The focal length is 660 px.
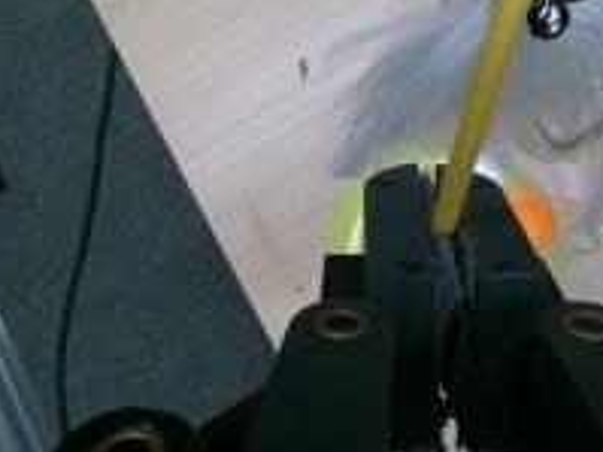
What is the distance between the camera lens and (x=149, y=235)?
3.834ft

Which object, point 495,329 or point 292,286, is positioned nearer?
point 495,329

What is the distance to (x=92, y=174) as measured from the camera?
3.928 feet

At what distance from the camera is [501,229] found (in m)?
0.096

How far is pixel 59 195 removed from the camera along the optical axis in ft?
3.976

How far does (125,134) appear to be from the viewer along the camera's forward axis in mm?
1184

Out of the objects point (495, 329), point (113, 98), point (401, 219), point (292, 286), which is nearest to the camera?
point (495, 329)

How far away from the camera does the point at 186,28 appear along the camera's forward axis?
0.479m

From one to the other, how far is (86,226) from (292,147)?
82.7 centimetres

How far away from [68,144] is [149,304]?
0.324 metres

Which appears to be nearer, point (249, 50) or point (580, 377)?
point (580, 377)

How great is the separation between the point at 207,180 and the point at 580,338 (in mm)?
416

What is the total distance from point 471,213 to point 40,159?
4.017 ft

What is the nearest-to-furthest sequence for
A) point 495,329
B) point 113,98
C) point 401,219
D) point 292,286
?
point 495,329
point 401,219
point 292,286
point 113,98

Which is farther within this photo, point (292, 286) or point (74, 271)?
point (74, 271)

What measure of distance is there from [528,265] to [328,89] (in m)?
0.383

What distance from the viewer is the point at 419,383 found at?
8.7cm

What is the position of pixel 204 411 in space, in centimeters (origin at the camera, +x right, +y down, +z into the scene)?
(-15.8, 30.8, 114.3)

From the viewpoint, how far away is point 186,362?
1151mm

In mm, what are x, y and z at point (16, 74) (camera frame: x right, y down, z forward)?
(-514, -278, 1240)

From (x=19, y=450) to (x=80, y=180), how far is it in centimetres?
47.6

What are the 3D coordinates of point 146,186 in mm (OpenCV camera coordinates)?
(-263, -70, 1172)

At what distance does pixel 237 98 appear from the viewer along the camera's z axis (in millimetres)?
469
